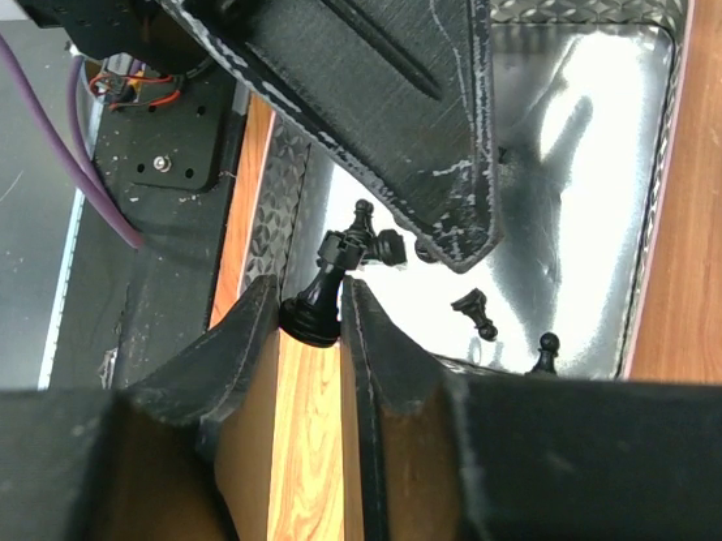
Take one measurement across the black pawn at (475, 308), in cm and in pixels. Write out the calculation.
Real span ≈ 2.2 cm
Edge pixels: (464, 297), (497, 330)
Apparent span = sqrt((497 - 464)^2 + (330 - 297)^2) = 47 px
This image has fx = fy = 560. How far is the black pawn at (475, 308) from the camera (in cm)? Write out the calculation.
Depth = focal length * real span / apparent span = 560 * 2.2 / 47 = 26.2 cm
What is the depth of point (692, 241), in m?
0.239
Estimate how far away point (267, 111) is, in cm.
34.3
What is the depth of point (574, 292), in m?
0.254
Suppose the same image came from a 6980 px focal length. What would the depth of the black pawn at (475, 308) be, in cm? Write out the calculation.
Depth = focal length * real span / apparent span = 6980 * 2.2 / 47 = 326.7 cm
